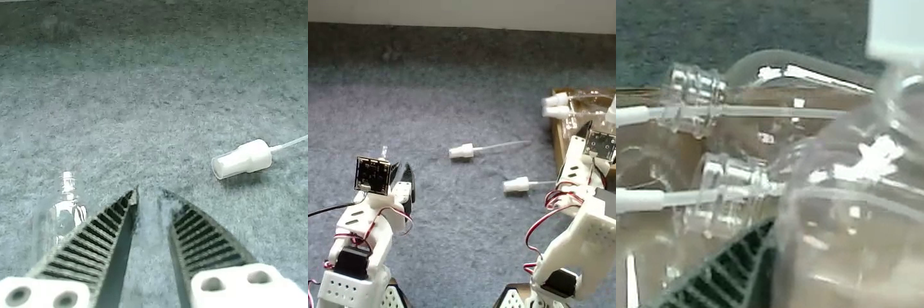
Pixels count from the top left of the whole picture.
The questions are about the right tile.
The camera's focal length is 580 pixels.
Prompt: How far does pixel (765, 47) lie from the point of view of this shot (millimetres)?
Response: 308 millimetres

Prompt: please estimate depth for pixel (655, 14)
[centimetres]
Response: 32.5 centimetres

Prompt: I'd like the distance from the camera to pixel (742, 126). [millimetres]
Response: 165 millimetres

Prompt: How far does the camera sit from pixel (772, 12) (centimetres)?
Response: 34.4 centimetres

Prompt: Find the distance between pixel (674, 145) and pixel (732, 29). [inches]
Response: 6.6 inches

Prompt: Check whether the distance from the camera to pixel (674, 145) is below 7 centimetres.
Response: no

